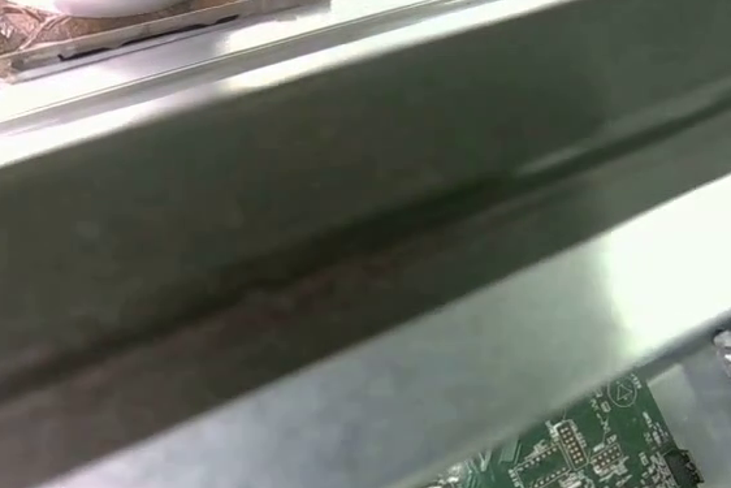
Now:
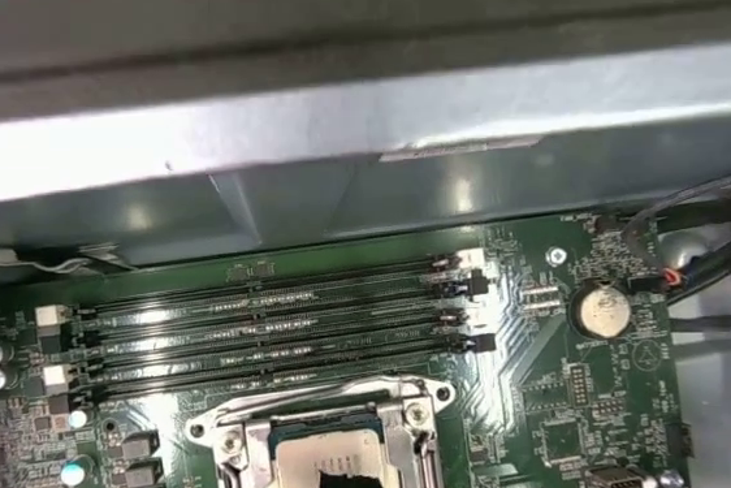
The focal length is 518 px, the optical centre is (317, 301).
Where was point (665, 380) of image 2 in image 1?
[647, 410]
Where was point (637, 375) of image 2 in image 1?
[621, 414]
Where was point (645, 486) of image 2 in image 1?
out of view
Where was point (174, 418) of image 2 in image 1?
out of view
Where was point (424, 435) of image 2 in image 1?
out of view
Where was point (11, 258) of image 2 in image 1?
out of view
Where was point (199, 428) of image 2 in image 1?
out of view
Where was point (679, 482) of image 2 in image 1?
out of view
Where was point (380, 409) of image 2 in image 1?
out of view
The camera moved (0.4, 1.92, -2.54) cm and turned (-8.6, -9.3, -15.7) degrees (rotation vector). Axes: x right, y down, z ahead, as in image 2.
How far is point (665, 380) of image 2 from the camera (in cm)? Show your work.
Match in image 1: (647, 410)
Lens distortion: small
Without the rotation = (647, 410) rotated by (8.6, 9.3, 15.7) degrees = (727, 443)
Disparity in y = 443 - 380 = 63 px
Pixels from centre = 443 - 301 = 142 px
Depth = (focal length * move down - pixels from centre * move ahead) / disparity = (518 * 1.92 - 142 * (-2.54)) / 63 = (994.56 - (-360.68)) / 63 = 1355.24 / 63 = 21.5 cm
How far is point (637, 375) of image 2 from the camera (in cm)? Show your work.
Match in image 1: (621, 414)
Lens distortion: small
Without the rotation = (621, 414) rotated by (8.6, 9.3, 15.7) degrees = (696, 438)
Disparity in y = 438 - 375 = 63 px
Pixels from centre = 438 - 301 = 137 px
Depth = (focal length * move down - pixels from centre * move ahead) / disparity = (518 * 1.92 - 137 * (-2.54)) / 63 = (994.56 - (-347.98)) / 63 = 1342.54 / 63 = 21.3 cm
